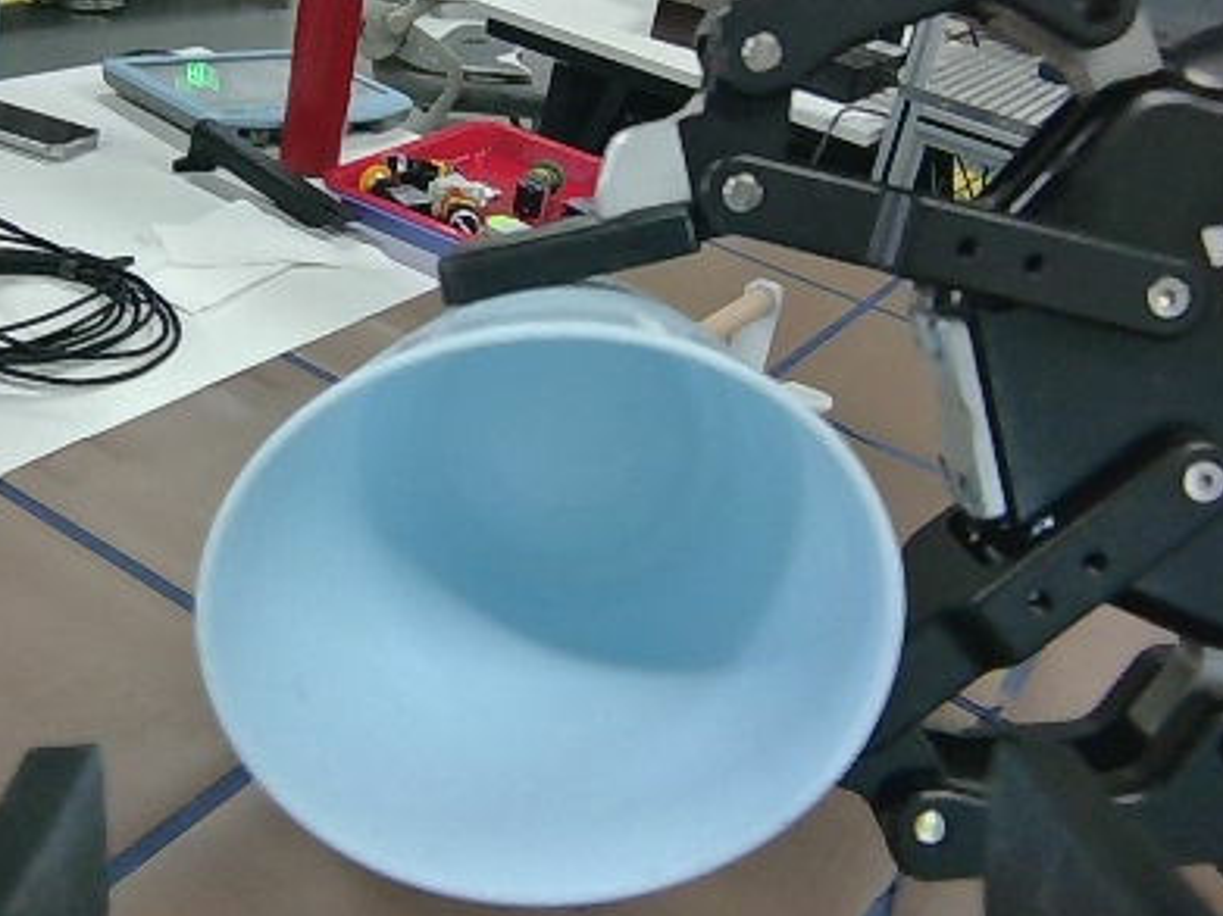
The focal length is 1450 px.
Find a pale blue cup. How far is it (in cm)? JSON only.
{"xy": [555, 592], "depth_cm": 24.8}
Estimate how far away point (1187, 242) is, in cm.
20.7
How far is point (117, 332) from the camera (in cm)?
108.6
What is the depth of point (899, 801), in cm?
22.3
